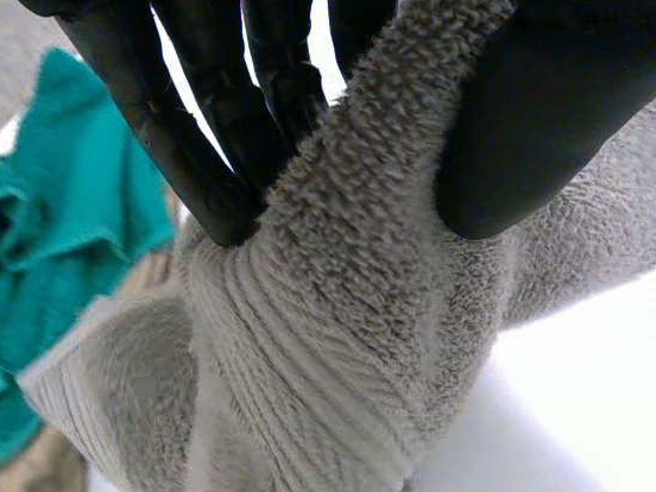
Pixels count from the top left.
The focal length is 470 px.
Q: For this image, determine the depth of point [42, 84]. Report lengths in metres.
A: 0.340 metres.
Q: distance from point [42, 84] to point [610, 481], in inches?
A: 16.1 inches.
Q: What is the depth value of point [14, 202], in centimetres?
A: 25.8 centimetres.
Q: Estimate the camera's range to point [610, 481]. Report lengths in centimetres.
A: 16.6 centimetres.
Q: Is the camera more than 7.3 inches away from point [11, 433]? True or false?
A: True.
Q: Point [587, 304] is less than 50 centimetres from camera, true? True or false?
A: True.
